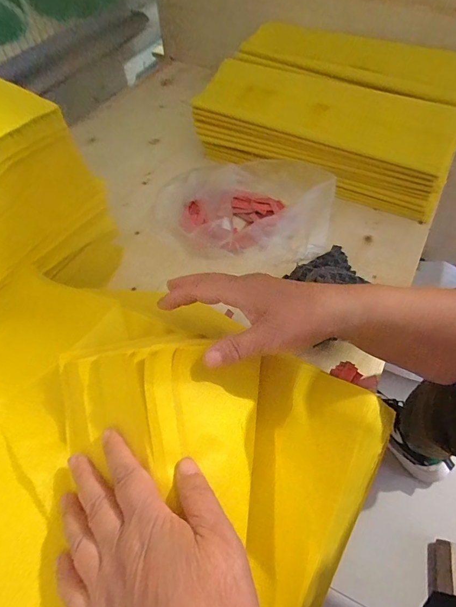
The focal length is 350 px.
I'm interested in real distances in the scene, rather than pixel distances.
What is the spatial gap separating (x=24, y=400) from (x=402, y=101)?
58.7 cm

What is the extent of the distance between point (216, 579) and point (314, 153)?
0.50 metres

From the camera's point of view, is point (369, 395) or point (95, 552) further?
point (369, 395)

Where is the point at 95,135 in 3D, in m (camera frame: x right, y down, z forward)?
(-0.228, -0.288, 0.659)

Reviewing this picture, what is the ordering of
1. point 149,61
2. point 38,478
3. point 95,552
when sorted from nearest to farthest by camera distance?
1. point 95,552
2. point 38,478
3. point 149,61

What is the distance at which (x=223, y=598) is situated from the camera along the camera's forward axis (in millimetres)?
160

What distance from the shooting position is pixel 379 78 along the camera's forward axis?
0.54 metres

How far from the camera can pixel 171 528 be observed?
185 mm

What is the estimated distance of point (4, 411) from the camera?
283mm

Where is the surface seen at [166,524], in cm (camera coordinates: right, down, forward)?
(-3.4, 12.4, 18.8)

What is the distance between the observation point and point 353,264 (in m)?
0.46

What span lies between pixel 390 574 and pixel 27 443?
2.230ft

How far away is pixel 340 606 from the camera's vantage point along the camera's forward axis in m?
0.57

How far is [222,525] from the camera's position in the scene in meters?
0.19

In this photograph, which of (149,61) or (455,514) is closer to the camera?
(455,514)

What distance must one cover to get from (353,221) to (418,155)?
0.15 meters

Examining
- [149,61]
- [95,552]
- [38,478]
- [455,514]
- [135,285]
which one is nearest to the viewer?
[95,552]

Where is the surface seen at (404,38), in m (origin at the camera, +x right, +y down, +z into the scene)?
(0.309, -0.455, 0.637)

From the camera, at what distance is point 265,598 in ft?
0.75

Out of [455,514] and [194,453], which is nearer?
[194,453]

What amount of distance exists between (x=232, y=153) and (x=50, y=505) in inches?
20.35

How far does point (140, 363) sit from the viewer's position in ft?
0.81

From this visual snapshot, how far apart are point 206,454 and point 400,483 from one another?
626mm
